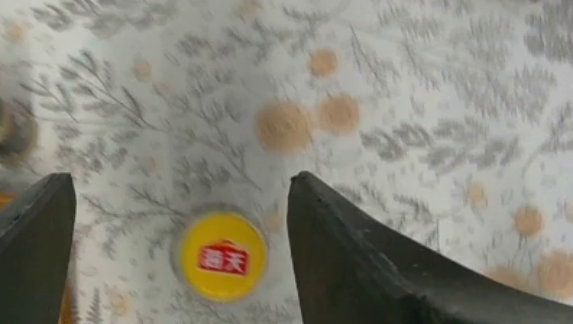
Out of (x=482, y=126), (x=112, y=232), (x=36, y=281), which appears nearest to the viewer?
(x=36, y=281)

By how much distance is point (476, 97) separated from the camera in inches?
18.26

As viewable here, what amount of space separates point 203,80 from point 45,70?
11.5cm

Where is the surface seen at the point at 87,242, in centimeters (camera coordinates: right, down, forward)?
(-13.6, 5.5, 41.7)

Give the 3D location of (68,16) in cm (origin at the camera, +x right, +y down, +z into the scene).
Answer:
(-16.0, -10.6, 43.4)

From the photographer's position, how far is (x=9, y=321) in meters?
0.093

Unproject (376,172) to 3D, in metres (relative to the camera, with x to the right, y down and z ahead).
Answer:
(0.059, 0.006, 0.448)

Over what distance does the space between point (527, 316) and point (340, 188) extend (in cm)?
37.7

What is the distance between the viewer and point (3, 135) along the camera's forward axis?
35.0 centimetres

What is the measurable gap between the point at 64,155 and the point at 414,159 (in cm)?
24.3

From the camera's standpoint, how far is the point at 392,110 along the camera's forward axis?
17.92 inches

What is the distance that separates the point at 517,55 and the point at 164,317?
0.307m

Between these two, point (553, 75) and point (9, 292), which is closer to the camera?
point (9, 292)

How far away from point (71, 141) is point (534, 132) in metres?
0.322

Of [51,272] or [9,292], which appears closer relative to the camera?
[9,292]

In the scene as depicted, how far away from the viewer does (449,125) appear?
45.9 cm

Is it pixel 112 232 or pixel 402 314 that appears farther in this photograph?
pixel 112 232

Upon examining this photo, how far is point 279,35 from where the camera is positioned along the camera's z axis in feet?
1.482

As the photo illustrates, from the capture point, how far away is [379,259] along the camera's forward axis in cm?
9.4

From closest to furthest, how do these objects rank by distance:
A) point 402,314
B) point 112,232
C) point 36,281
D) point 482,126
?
1. point 402,314
2. point 36,281
3. point 112,232
4. point 482,126

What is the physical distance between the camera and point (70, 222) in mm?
139

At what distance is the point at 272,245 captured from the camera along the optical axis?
0.433 m
